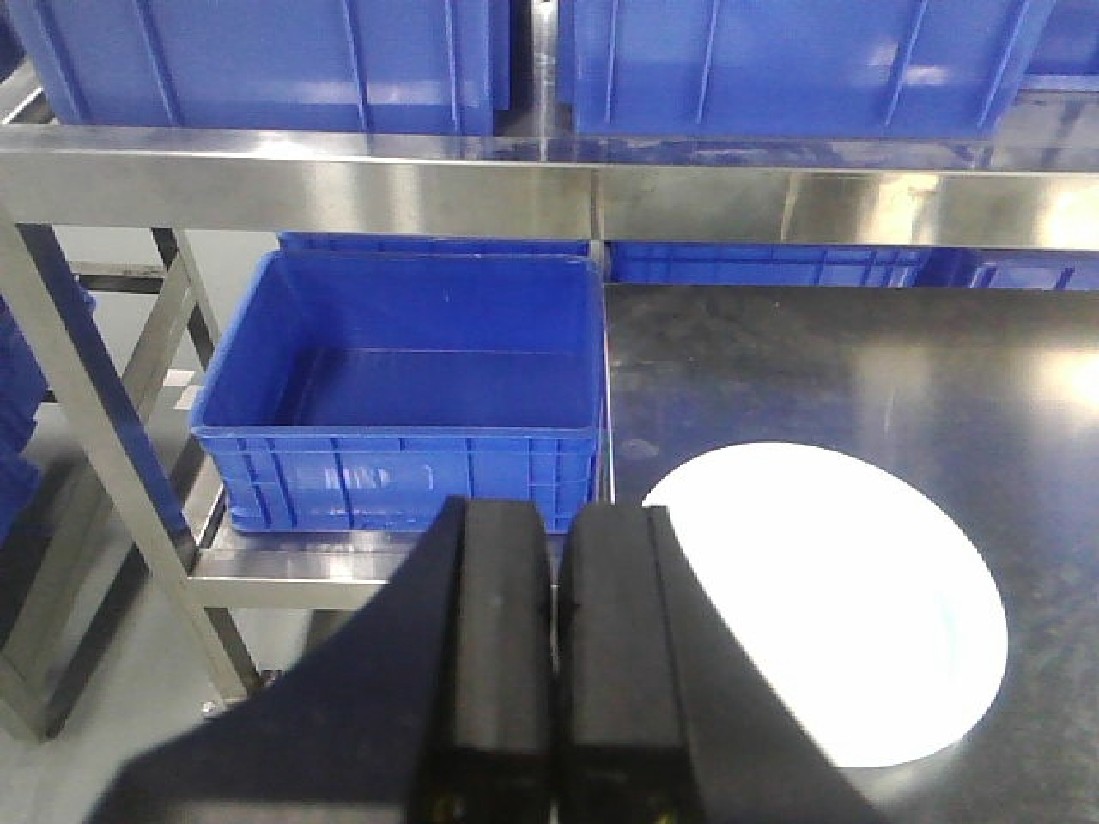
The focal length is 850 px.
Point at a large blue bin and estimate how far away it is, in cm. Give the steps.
Pixel: (227, 64)
Opposite edges: (36, 66), (509, 66)
Span in pixels = 509 − 36 = 473 px
Real span ≈ 31.2 cm
Distance = focal length × real span ÷ span in pixels = 850 × 31.2 ÷ 473 = 56.1 cm
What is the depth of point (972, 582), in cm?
42.9
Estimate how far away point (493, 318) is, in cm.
115.3
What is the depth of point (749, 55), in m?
0.560
